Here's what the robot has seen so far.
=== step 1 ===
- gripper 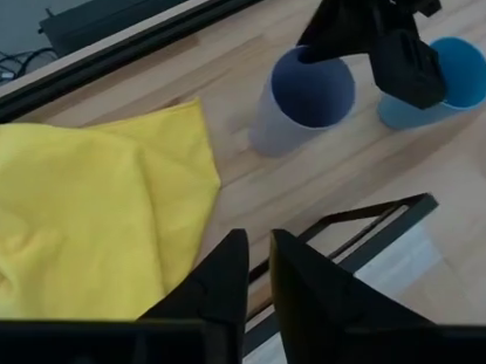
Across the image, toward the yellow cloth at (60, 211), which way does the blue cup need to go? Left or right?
left
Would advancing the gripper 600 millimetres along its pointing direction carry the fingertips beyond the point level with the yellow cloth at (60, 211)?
yes
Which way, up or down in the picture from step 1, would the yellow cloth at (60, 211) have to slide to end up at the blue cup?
up
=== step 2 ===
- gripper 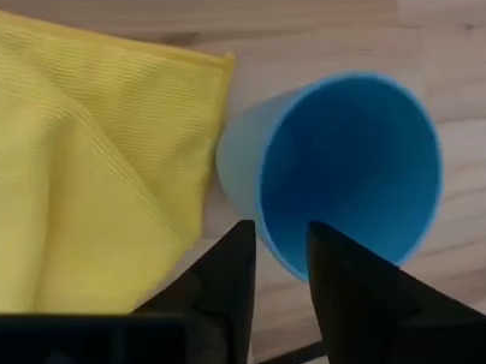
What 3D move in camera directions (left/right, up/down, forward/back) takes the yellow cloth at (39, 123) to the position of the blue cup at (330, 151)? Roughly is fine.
right by 139 millimetres, down by 11 millimetres, forward by 34 millimetres
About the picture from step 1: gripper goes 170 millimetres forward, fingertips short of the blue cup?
yes
